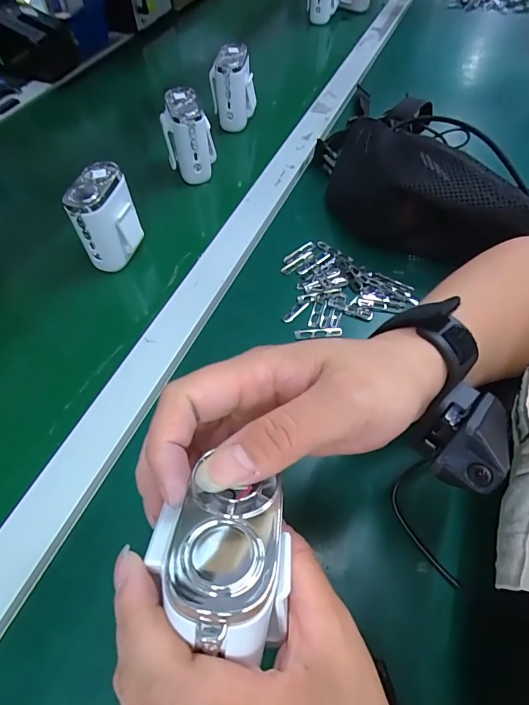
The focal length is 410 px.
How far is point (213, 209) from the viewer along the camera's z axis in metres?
0.544

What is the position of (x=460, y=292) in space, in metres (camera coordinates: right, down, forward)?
(0.130, -0.040, 0.271)

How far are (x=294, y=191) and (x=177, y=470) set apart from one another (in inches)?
16.82

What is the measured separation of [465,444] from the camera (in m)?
0.192

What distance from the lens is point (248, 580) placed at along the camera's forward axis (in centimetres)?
13.1

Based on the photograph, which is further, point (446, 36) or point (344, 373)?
point (446, 36)

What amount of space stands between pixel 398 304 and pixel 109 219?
11.20 inches

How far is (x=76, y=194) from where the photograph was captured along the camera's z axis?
1.191ft

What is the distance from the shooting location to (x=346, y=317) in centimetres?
38.6

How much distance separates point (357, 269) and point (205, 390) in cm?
29.6

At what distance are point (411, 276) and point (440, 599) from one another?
282mm

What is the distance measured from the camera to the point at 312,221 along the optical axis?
474 mm

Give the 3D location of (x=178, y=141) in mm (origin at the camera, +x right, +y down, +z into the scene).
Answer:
(-100, -244, 471)

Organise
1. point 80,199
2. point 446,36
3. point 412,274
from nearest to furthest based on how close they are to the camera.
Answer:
point 80,199, point 412,274, point 446,36

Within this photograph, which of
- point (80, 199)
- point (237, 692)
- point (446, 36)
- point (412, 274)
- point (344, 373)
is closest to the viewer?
point (237, 692)

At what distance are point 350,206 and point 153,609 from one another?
1.312 feet

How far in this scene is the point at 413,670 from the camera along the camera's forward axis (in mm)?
237

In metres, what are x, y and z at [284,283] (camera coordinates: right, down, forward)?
(0.020, -0.070, 0.413)

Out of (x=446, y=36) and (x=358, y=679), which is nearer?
(x=358, y=679)

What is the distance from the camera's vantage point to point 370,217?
421 millimetres

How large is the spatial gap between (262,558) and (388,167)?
37.4 cm

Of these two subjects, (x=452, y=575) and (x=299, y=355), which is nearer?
(x=299, y=355)

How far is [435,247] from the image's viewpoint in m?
0.405
